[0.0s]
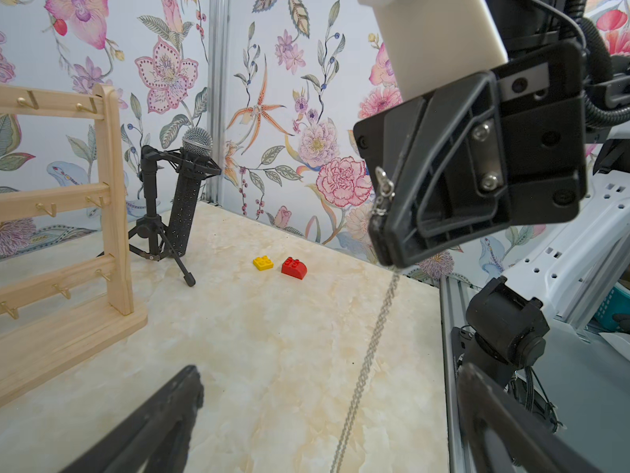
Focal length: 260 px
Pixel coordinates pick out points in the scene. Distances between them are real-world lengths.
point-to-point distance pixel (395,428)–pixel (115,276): 40.2 cm
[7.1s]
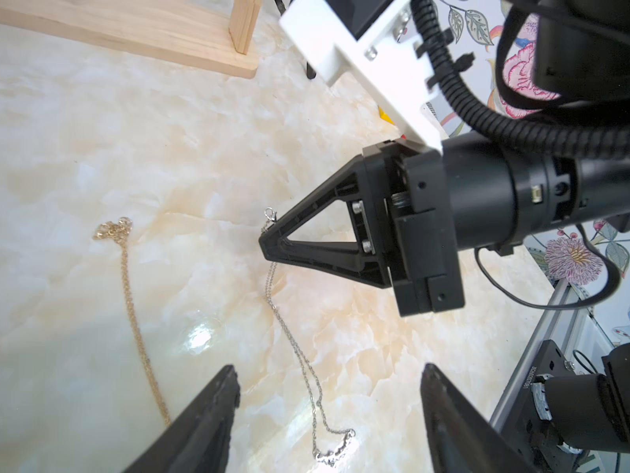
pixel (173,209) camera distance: 20.6 cm
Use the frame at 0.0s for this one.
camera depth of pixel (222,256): 58.0 cm
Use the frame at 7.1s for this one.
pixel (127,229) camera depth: 18.6 cm
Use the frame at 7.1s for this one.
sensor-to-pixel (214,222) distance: 21.6 cm
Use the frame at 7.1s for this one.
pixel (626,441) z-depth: 22.1 cm
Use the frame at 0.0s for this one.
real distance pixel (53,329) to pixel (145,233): 16.4 cm
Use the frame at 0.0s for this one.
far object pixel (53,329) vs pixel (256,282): Pixel (256,282)
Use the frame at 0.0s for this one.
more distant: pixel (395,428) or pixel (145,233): Pixel (145,233)
